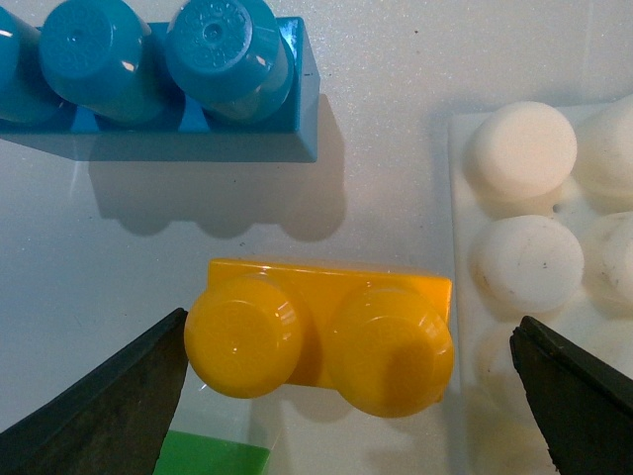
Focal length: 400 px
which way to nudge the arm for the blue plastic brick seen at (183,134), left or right left
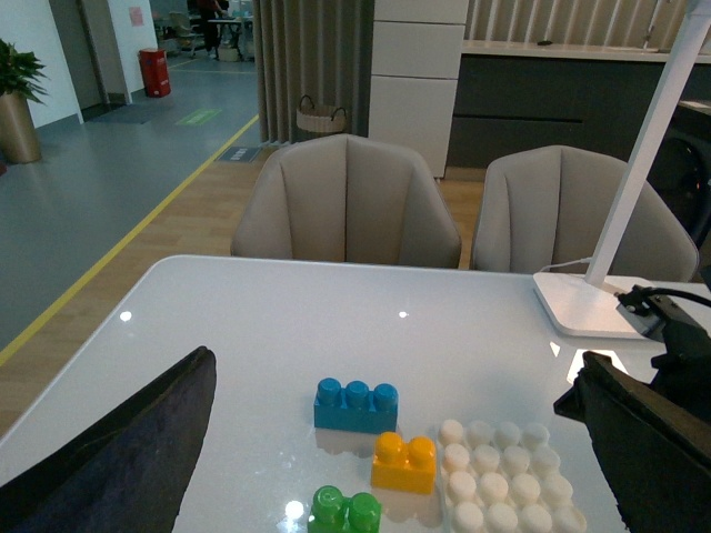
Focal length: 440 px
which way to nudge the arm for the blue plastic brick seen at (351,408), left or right left
